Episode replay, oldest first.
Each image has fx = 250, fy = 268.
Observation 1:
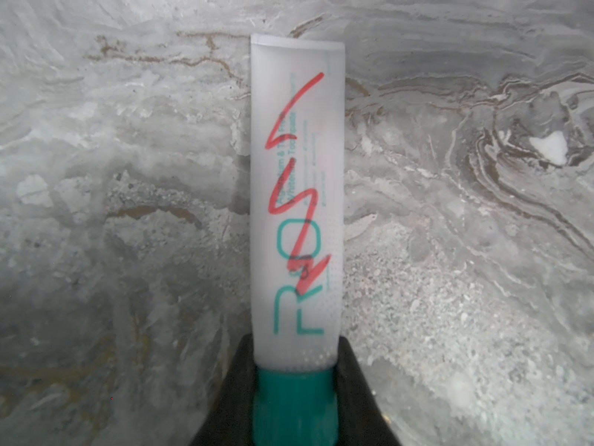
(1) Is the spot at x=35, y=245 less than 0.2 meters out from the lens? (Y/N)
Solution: Y
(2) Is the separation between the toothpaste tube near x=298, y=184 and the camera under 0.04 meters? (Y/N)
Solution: N
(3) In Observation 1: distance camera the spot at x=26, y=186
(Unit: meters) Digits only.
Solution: 0.107
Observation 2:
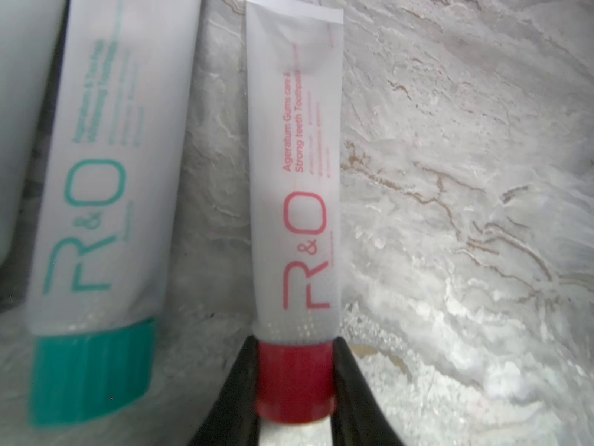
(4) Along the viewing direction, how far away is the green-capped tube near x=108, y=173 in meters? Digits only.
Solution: 0.076
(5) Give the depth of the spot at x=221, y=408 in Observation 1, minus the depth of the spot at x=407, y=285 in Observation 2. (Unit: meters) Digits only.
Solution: -0.053
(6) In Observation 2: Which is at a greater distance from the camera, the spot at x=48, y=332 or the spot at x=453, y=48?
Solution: spot at x=453, y=48
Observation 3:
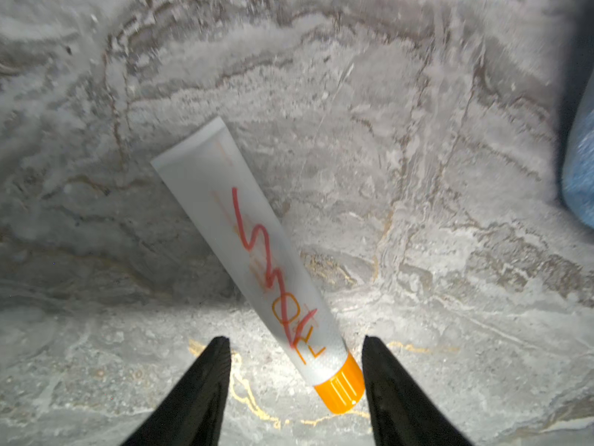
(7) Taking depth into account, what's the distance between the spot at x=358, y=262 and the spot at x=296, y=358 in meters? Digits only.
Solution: 0.068
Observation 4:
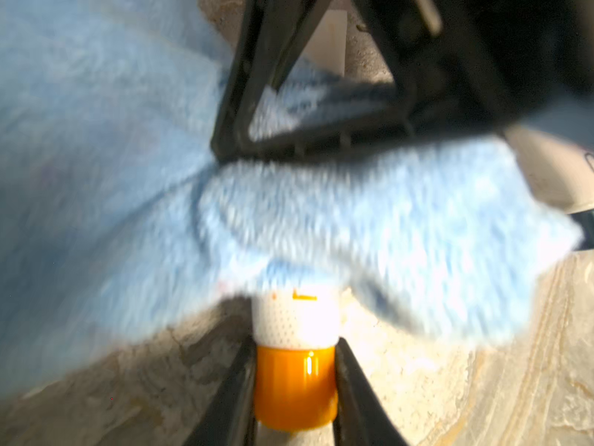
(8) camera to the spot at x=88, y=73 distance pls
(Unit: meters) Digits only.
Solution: 0.076
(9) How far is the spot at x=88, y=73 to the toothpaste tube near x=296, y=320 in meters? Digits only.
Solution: 0.097
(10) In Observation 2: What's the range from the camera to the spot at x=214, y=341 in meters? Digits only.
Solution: 0.098
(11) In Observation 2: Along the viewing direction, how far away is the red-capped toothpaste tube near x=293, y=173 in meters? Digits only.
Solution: 0.094
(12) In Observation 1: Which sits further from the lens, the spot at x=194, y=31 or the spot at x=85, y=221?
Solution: spot at x=194, y=31
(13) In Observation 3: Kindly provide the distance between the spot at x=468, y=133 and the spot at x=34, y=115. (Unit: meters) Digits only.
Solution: 0.288
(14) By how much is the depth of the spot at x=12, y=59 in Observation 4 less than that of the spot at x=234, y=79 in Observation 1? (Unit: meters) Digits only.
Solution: 0.052
